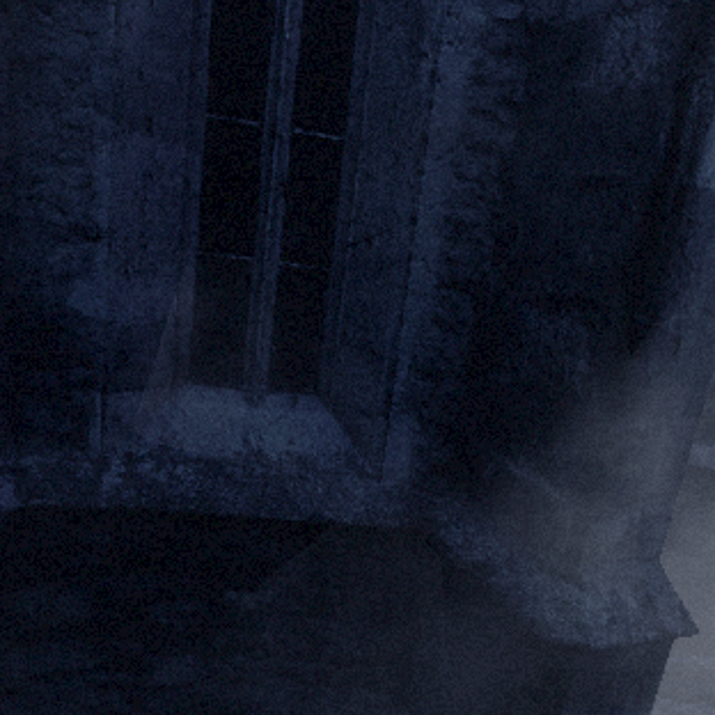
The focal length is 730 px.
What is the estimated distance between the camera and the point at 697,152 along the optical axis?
2666mm

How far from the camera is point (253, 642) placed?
12.0ft

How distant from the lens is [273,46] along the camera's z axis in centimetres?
380

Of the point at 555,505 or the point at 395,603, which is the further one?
the point at 395,603

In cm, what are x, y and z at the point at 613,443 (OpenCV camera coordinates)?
(102, 35, 284)

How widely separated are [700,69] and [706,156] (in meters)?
0.29

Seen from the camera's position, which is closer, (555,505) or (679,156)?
(679,156)

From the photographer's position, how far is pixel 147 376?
3800 mm

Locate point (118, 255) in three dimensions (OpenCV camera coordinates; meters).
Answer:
(-1.08, -0.44, 3.53)

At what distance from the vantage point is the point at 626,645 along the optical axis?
2.81 metres

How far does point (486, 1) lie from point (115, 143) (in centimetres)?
172

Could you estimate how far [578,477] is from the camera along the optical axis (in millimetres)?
2963

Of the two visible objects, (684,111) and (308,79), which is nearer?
(684,111)

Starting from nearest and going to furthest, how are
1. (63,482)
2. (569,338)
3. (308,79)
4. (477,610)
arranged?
1. (569,338)
2. (477,610)
3. (63,482)
4. (308,79)

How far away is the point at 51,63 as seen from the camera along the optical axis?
3.33m

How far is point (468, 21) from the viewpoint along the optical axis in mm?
3355

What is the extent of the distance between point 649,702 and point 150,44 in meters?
3.71

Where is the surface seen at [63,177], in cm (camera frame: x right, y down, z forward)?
(-126, -75, 341)

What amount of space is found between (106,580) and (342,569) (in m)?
1.14

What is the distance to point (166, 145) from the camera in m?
3.64

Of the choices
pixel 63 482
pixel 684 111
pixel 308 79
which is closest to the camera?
pixel 684 111

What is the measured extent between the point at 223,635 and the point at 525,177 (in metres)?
2.65

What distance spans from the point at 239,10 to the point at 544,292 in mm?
1982
